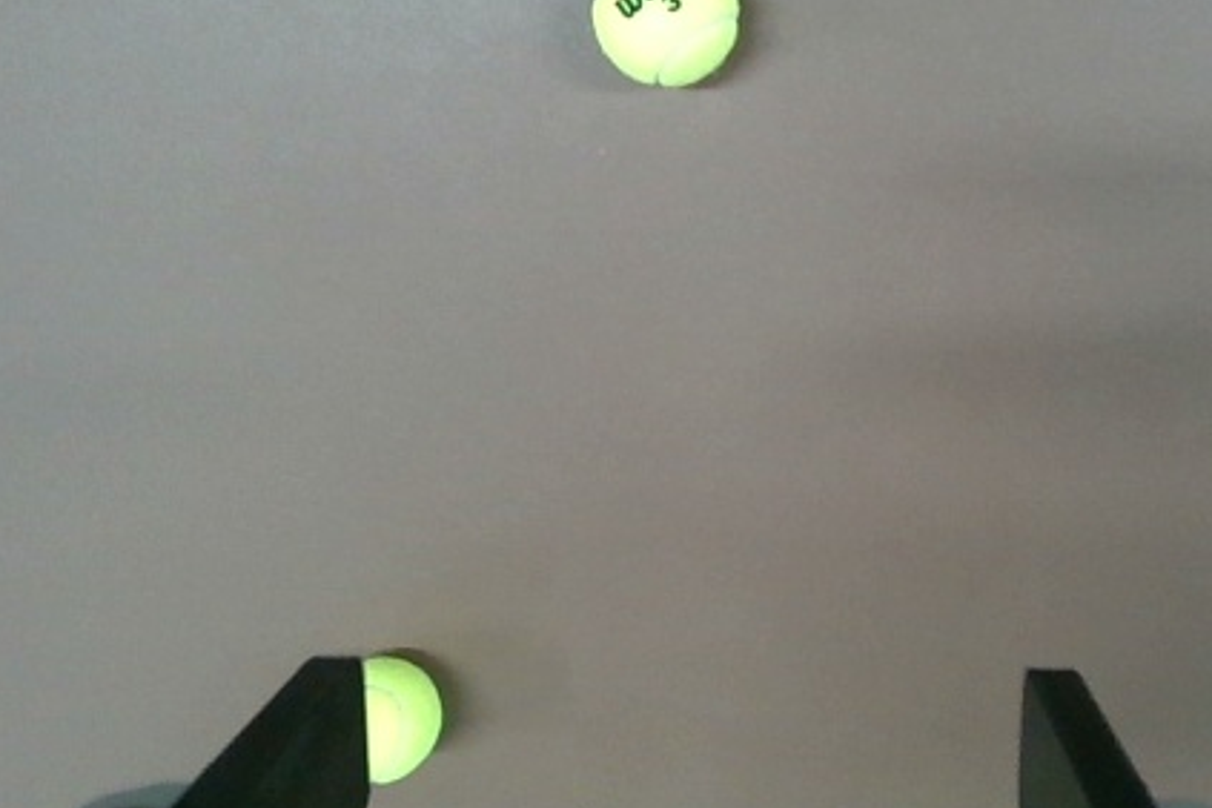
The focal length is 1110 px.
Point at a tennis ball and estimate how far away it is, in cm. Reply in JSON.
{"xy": [663, 10], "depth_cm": 49.9}
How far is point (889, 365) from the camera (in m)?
0.60
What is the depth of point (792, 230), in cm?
58.4
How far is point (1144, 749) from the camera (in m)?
0.65
